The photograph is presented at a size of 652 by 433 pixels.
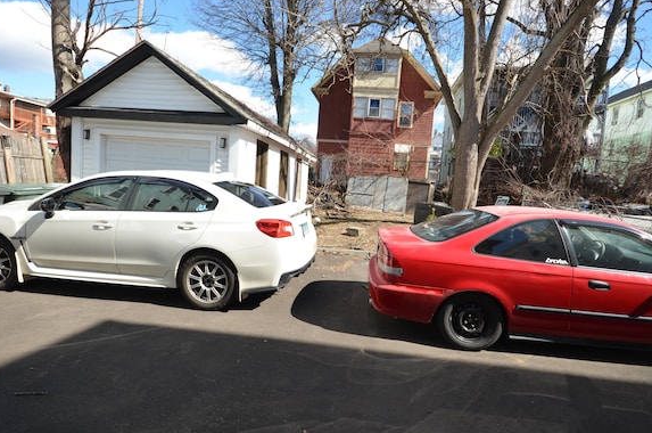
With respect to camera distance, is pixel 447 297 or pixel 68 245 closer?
pixel 447 297

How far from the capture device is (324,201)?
17308mm

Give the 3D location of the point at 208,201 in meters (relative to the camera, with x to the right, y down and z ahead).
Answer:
(-1.36, -0.18, 4.91)

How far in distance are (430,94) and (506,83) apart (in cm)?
1514

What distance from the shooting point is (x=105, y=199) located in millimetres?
5113

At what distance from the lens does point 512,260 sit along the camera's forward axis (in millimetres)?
4015

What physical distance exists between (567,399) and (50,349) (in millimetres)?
4313

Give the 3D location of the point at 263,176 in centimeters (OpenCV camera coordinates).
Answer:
(-180, -117, 1212)

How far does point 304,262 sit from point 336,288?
1.04 meters

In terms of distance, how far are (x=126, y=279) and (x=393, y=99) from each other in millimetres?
24510

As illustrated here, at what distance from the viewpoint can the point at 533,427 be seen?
2.90 m

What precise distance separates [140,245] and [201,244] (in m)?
0.76

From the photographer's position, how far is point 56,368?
338 centimetres

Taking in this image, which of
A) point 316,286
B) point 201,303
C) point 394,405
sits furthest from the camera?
point 316,286

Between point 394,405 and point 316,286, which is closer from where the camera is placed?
point 394,405

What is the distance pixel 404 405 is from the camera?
311 centimetres

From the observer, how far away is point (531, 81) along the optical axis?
931 centimetres

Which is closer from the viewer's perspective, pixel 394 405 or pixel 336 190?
pixel 394 405

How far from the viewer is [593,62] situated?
16138mm

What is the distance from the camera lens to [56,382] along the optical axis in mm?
3184

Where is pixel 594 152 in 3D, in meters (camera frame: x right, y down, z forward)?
(12.55, -3.01, 19.35)

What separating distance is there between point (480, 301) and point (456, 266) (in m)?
0.42

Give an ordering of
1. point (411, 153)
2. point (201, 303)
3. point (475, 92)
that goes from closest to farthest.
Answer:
point (201, 303) → point (475, 92) → point (411, 153)
